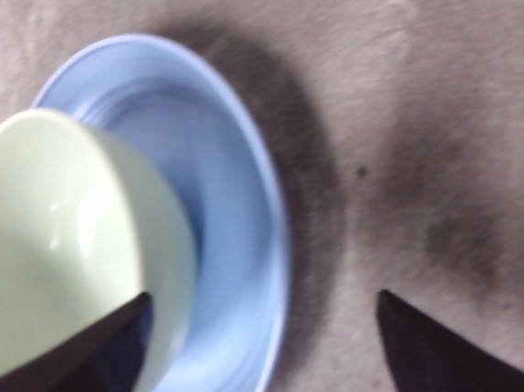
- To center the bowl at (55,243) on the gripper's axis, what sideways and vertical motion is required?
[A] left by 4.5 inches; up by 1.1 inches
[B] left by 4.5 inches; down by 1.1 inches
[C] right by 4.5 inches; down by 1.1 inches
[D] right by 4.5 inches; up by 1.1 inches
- B
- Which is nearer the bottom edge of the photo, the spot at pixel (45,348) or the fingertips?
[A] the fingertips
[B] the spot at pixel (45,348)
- B
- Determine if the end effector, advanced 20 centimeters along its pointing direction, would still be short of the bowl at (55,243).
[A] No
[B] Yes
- A
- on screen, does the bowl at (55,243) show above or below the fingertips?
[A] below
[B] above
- B
